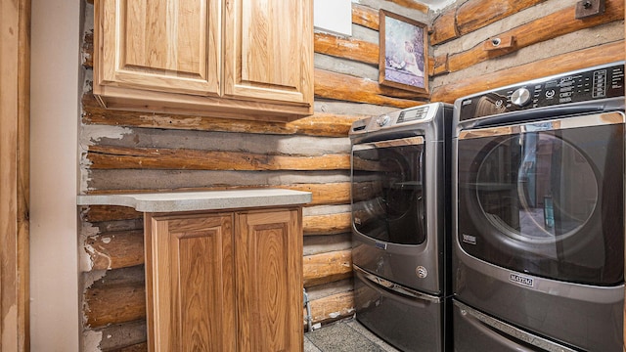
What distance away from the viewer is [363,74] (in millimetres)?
2445

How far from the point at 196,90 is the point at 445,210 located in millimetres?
1422

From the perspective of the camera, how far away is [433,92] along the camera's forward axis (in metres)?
2.79

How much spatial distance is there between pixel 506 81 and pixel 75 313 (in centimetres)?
292

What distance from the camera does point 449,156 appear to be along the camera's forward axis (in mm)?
1721

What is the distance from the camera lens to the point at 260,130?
204cm

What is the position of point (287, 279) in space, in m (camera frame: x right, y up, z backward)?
(-0.13, -0.51, -1.56)

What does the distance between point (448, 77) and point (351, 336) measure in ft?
7.13

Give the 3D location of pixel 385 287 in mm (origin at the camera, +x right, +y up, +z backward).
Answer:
(458, -704, -1980)

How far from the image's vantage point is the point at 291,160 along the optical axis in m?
2.14

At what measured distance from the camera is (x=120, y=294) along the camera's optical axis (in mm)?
1690

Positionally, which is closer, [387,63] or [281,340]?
[281,340]

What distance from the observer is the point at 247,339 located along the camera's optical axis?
1.46 m

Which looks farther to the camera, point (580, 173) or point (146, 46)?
point (146, 46)

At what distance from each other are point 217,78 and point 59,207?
976 mm

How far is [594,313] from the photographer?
3.76 feet

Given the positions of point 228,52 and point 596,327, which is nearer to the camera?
point 596,327

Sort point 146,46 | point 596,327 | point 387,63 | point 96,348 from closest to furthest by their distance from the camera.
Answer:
point 596,327 → point 146,46 → point 96,348 → point 387,63

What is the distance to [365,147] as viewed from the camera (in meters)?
2.11

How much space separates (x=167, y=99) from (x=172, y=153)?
412 millimetres

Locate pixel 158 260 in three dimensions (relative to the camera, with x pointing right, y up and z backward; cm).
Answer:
(-62, -34, -127)

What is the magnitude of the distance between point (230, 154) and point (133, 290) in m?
0.92

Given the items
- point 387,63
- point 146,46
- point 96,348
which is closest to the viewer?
point 146,46
